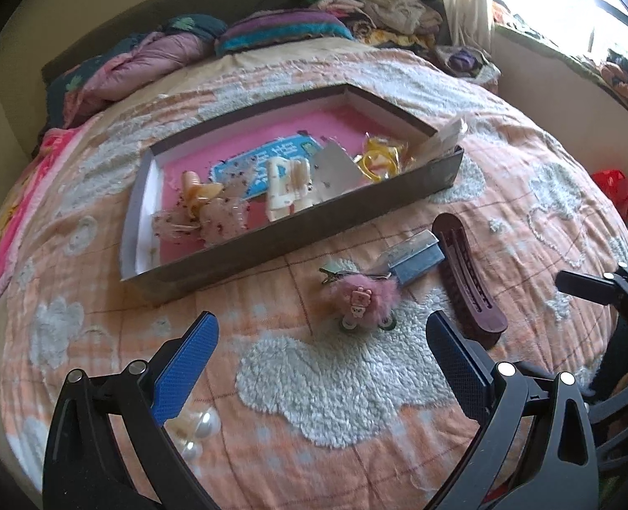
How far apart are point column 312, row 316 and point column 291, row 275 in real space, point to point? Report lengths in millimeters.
around 34mm
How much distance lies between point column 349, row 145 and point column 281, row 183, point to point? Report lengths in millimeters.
around 118mm
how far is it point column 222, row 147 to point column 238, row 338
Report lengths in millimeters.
around 246mm
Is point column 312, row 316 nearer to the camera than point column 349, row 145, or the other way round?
point column 312, row 316
